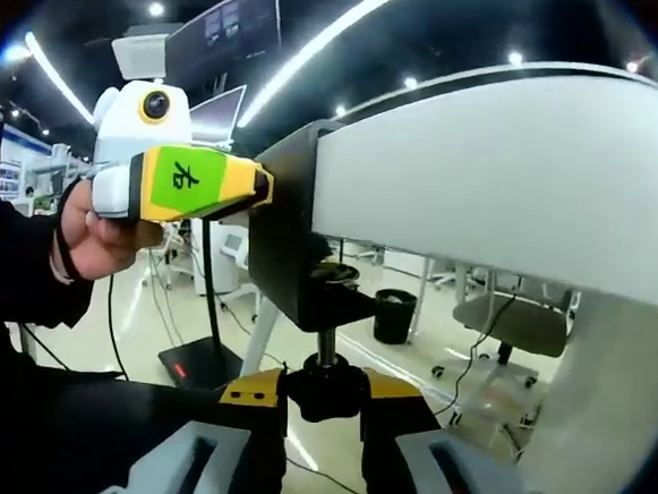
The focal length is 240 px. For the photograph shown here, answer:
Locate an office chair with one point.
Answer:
(511, 318)

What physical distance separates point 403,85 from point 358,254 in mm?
2800

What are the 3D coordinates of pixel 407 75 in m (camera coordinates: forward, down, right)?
(2.618, -2.445, 1.096)

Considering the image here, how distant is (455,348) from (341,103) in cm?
407.9

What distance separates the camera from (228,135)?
0.650 m

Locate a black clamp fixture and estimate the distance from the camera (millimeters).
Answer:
(290, 250), 67 millimeters

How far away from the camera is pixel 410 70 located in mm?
2491

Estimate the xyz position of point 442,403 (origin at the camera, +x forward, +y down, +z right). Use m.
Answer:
(0.767, 0.657, 0.481)

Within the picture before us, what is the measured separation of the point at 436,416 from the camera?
2.280 ft

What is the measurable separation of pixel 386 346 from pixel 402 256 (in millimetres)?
2001

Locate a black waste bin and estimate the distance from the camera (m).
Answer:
[392, 315], 1.362 m

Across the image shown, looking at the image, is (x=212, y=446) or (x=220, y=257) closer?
(x=212, y=446)

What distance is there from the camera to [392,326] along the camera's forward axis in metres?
1.367

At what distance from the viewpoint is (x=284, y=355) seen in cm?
116.2

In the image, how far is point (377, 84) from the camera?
2993 millimetres

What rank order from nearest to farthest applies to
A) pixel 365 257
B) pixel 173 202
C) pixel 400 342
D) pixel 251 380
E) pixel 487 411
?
1. pixel 173 202
2. pixel 251 380
3. pixel 487 411
4. pixel 400 342
5. pixel 365 257

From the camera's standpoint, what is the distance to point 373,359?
118.7 cm

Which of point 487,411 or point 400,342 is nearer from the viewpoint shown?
point 487,411

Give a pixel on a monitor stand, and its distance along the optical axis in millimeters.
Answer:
(207,358), 902 millimeters

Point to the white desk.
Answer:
(500, 177)

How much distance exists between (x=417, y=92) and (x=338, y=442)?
13.331 ft

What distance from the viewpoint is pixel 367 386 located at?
0.088 metres
